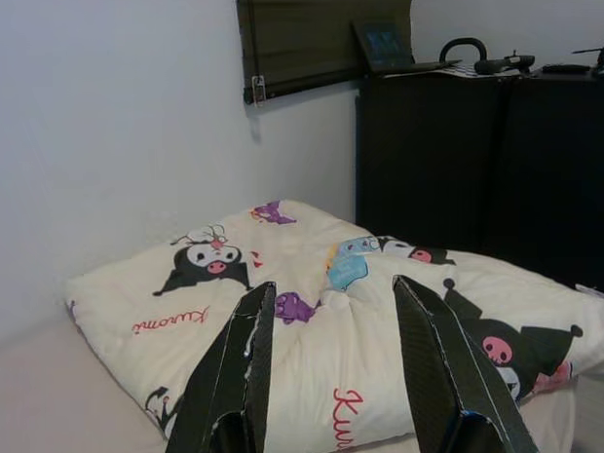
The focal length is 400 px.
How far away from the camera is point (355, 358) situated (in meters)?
0.572

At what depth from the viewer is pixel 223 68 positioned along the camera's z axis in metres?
0.987

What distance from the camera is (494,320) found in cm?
60.0

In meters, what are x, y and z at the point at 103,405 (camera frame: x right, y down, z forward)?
(-0.323, 0.292, 0.646)

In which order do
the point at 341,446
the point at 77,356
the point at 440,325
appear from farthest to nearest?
the point at 77,356
the point at 341,446
the point at 440,325

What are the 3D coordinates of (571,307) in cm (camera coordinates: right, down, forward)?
(41.8, 12.6, 61.0)

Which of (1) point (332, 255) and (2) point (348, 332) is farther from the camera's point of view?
(1) point (332, 255)

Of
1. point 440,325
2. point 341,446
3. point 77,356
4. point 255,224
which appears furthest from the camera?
point 255,224

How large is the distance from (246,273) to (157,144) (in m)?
0.360

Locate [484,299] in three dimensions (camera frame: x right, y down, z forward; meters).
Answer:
(0.294, 0.118, 0.636)

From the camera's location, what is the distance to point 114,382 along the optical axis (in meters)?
0.689

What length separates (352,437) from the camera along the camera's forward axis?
0.525 m

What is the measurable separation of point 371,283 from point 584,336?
0.323 metres

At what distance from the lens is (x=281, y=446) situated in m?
0.513

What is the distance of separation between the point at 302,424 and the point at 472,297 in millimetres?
338

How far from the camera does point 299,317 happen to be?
0.721 m

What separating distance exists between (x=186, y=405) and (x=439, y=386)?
0.156 ft

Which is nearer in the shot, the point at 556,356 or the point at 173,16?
the point at 556,356

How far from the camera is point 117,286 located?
33.21 inches

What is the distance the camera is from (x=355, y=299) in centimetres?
68.8

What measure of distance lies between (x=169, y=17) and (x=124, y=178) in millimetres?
365

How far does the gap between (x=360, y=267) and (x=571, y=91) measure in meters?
0.783
